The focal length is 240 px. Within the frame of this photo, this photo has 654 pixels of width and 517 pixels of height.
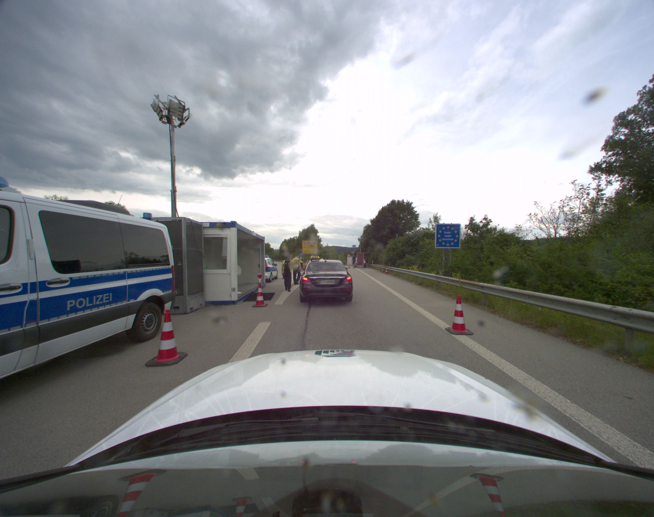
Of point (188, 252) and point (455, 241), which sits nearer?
point (188, 252)

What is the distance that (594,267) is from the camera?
7.13 metres

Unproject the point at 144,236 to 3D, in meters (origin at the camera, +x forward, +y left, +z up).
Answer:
(4.87, 3.71, 0.40)

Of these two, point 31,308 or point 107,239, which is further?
point 107,239

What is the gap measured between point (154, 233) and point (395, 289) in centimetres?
983

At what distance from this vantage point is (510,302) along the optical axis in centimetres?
706

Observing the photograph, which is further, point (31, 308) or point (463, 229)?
point (463, 229)

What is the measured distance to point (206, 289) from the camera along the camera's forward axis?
825cm

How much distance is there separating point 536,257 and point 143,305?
38.3ft

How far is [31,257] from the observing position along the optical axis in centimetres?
277

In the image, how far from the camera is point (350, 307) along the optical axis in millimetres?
7675

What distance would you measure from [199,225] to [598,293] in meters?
11.7

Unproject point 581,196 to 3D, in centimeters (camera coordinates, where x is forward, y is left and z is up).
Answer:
(1047, -1068, 257)

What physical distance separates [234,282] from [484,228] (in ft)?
50.1

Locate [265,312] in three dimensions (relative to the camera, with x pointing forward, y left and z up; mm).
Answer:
(6792, 1825, -1532)

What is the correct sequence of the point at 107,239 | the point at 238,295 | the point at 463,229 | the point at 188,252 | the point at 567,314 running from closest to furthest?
1. the point at 107,239
2. the point at 567,314
3. the point at 188,252
4. the point at 238,295
5. the point at 463,229

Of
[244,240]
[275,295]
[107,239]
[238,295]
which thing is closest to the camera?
[107,239]

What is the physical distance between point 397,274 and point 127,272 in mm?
20403

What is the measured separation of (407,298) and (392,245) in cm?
1832

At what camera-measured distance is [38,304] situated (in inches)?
110

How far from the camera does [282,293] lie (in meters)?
10.6

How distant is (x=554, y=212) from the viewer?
10189 mm

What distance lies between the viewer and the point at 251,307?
301 inches
